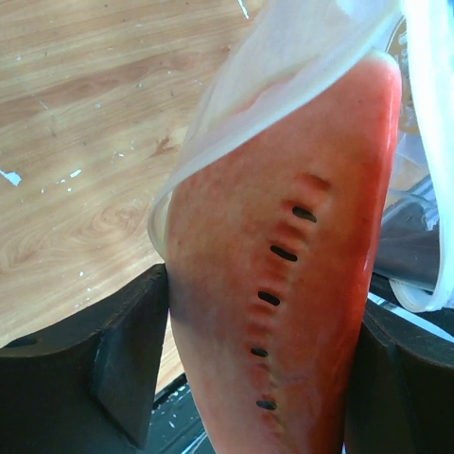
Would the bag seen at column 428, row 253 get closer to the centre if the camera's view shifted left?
no
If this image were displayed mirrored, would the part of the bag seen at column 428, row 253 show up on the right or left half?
left
